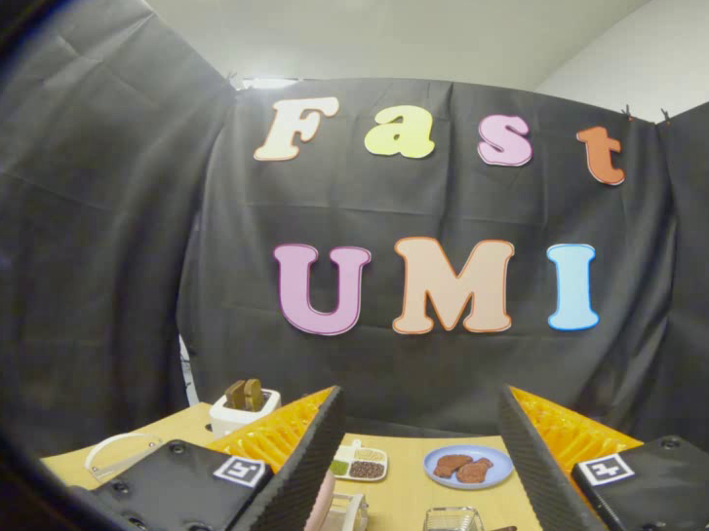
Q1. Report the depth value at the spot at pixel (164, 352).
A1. 98.6 cm

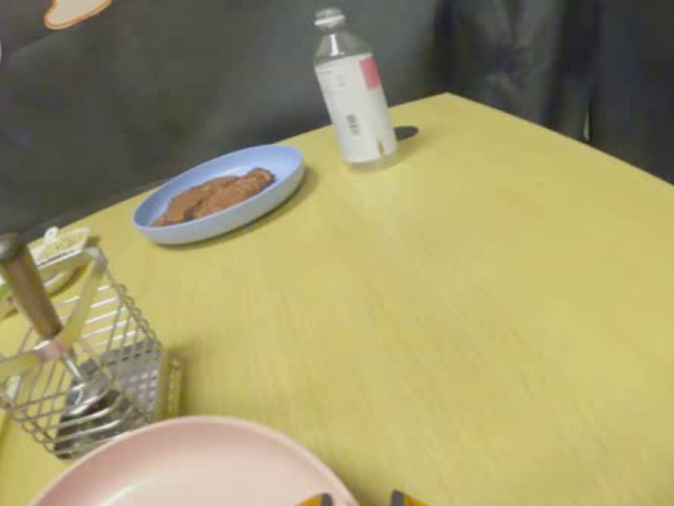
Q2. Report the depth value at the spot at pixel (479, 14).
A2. 75.2 cm

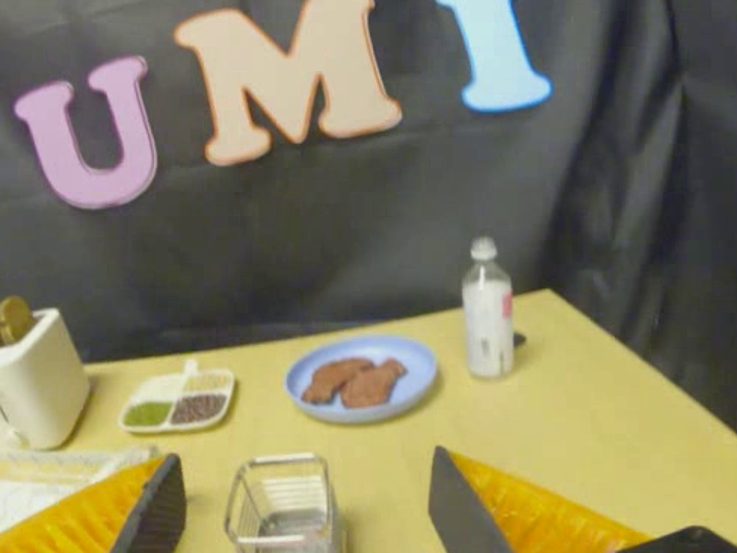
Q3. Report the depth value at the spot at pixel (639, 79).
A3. 80.9 cm

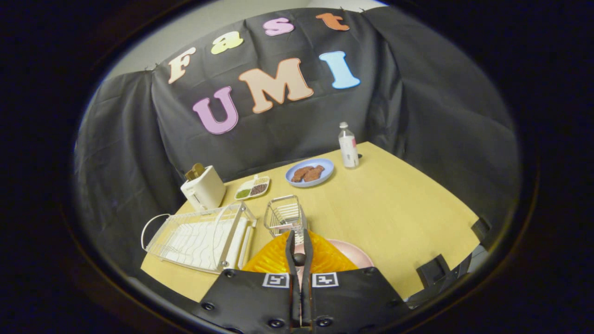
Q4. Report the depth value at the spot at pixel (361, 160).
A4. 60.8 cm

